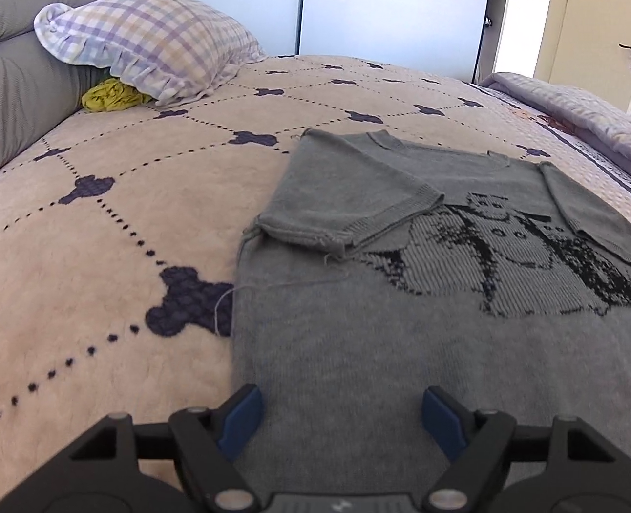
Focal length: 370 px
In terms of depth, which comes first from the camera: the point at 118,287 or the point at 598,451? The point at 598,451 is closer to the camera.
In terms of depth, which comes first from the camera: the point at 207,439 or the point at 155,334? The point at 207,439 is closer to the camera.
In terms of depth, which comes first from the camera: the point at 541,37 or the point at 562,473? The point at 562,473 is closer to the camera.
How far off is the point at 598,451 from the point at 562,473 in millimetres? 20 mm
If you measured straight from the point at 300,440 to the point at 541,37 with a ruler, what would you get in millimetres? Roughly 3127 mm.
